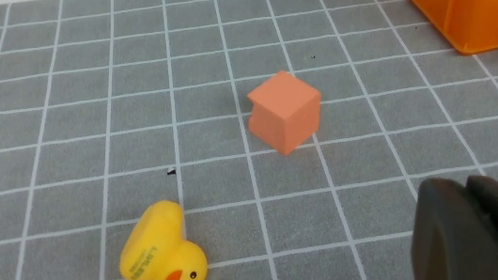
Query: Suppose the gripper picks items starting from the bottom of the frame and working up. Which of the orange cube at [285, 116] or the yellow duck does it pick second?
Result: the orange cube
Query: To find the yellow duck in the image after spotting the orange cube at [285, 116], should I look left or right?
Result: left
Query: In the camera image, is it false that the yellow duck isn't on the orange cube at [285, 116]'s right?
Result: no
